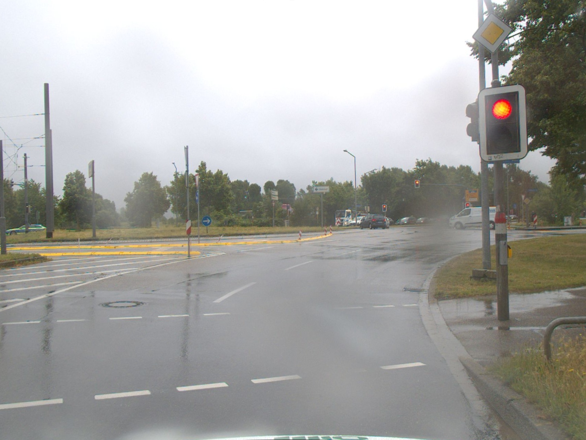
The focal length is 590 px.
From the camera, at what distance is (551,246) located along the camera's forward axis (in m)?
23.3

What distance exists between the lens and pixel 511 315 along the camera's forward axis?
850 centimetres

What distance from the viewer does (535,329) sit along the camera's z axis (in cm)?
771

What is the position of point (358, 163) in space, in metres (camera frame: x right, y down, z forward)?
(4.97, -4.11, 45.23)

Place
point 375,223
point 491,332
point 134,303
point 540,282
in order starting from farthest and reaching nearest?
point 375,223 > point 540,282 > point 134,303 > point 491,332

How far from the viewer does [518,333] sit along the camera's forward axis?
7.69 m

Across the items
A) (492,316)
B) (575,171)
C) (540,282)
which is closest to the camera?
(492,316)

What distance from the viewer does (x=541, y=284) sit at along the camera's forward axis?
11.7 meters

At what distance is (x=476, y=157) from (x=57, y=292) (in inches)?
315

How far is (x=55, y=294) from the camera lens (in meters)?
11.2

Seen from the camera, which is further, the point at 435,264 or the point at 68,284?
the point at 435,264

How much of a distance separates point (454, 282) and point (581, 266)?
18.7 feet

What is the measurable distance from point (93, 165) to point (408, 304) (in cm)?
2521

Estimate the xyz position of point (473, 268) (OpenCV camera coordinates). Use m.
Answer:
(4.58, 1.16, 15.03)

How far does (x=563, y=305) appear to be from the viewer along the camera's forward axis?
9.32 meters

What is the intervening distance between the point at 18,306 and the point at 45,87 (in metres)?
27.7

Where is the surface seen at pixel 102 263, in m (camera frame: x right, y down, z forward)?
(-5.71, 1.25, 17.66)

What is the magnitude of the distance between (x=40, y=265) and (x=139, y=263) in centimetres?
280

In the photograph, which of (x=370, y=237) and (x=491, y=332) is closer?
(x=491, y=332)

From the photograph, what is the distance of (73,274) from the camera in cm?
1465

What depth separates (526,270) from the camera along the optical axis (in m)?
14.7

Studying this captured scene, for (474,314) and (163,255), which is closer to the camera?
(474,314)

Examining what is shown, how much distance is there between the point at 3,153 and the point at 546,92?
16.1m
